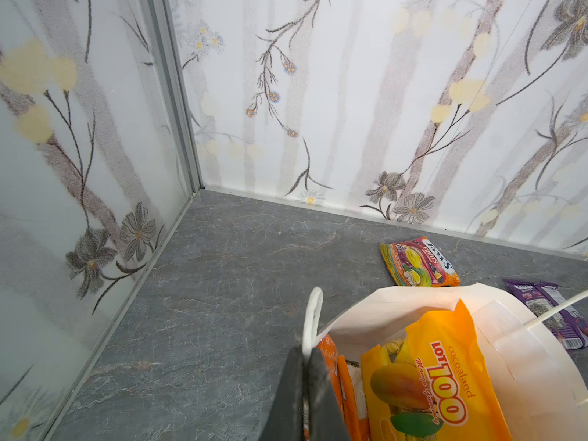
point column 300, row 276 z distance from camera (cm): 51.2
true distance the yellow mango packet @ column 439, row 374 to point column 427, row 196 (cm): 46.5
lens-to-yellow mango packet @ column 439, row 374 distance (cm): 23.7
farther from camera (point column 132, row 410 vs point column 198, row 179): point column 198, row 179
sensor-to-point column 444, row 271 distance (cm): 51.4
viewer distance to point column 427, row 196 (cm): 60.9
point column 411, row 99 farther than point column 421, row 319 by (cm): 20.4
